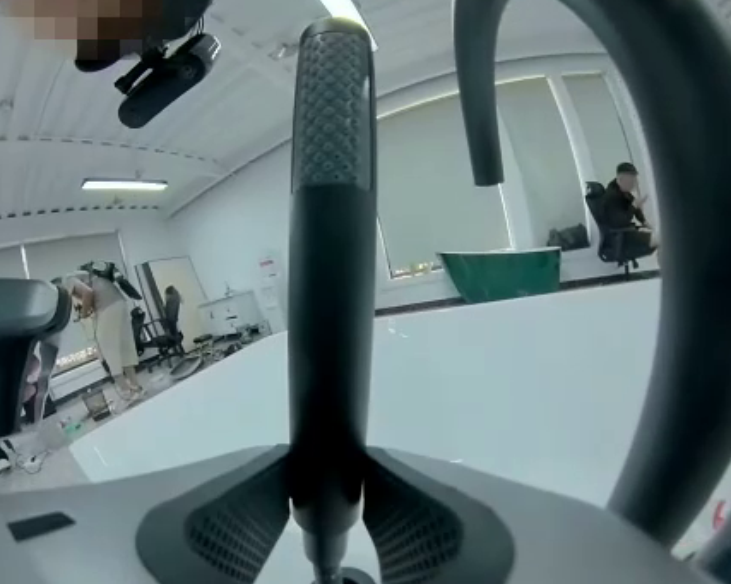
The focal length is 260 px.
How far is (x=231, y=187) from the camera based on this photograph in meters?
4.265

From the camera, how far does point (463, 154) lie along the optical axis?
352.9 centimetres

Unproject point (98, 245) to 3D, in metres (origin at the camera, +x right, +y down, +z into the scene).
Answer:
(-5.015, -1.039, 3.385)

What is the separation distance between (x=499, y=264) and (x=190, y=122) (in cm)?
431.3

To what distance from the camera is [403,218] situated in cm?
392.9

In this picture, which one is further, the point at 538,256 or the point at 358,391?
the point at 538,256

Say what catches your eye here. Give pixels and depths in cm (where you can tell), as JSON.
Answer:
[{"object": "rod", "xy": [332, 278], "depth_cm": 8.4}, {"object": "curved black faucet spout", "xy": [706, 226]}]

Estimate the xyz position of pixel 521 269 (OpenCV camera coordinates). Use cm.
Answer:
(176.8, -27.1, 279.6)

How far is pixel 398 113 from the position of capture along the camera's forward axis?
11.955ft

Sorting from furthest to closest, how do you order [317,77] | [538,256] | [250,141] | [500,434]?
[250,141], [538,256], [500,434], [317,77]

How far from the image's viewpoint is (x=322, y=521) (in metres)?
0.087

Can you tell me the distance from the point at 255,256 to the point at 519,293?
13.465 ft

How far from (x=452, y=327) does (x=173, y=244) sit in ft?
20.147

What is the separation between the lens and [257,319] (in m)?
4.556

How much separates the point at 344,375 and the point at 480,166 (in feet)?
0.665

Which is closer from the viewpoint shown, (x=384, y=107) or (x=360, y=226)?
(x=360, y=226)

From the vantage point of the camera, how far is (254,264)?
443.2 centimetres

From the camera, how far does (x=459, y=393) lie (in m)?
0.444
